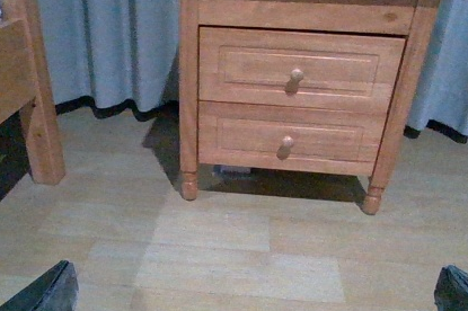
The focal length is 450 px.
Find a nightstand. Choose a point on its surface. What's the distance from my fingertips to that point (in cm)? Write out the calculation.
Where the fingertips would meet: pixel (253, 281), depth: about 10.2 cm
Nightstand: pixel (302, 47), depth: about 82.3 cm
Ahead = object depth - fingertip depth = 82.3 - 10.2 = 72.1 cm
Right of the fingertips: about 15.4 cm
Down from the fingertips: about -27.6 cm
Distance = sqrt(ahead^2 + right^2 + down^2) = sqrt(72.1^2 + 15.4^2 + (-27.6)^2) = 78.7 cm
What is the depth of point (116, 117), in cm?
139.6
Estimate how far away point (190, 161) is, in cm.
95.4
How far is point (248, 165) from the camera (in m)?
0.957
